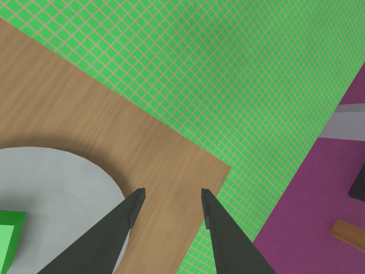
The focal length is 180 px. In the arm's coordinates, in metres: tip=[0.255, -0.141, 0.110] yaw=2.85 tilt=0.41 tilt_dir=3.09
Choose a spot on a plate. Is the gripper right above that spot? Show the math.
Plate: pixel (53, 201)
Going straight down, the gripper lands at: (157, 174)
Error right in the image ≈ -0.092 m
Error up in the image ≈ -0.012 m
Image right, in the arm's axes = (cos(yaw), sin(yaw)) = (cos(2.85), sin(2.85)) = (-0.958, 0.287)
Image up, in the arm's axes = (-sin(yaw), cos(yaw)) = (-0.287, -0.958)
Move = error right · image right + error up · image up = -0.092 · (-0.958, 0.287) + (-0.012) · (-0.287, -0.958) = (0.092, -0.015) m
New position = tip + move = (0.255, -0.141) + (0.092, -0.015) = (0.347, -0.156) m
Length of the move = √(0.092² + (-0.015)²) = 0.093 m
Lined up (within 0.02 m)? 0.093 ≥ 0.02, so no
